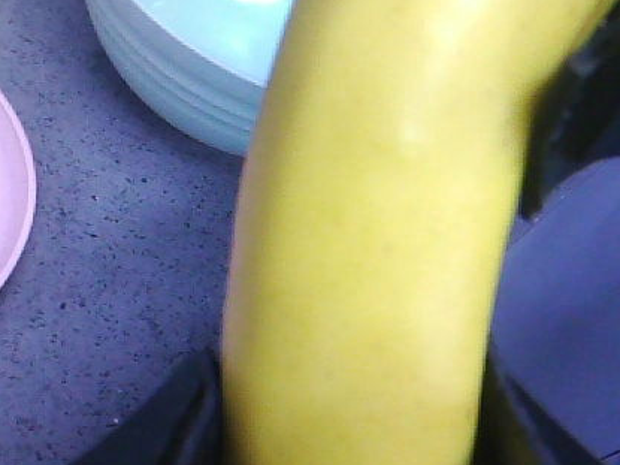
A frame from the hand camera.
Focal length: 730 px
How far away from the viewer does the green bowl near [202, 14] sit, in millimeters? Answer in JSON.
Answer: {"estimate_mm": 442}
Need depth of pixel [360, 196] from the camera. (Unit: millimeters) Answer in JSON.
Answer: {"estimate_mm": 93}
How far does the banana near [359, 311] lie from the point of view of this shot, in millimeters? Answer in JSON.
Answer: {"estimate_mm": 94}
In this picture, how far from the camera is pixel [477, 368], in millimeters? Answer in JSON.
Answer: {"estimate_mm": 104}
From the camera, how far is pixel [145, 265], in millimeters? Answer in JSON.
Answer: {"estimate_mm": 350}
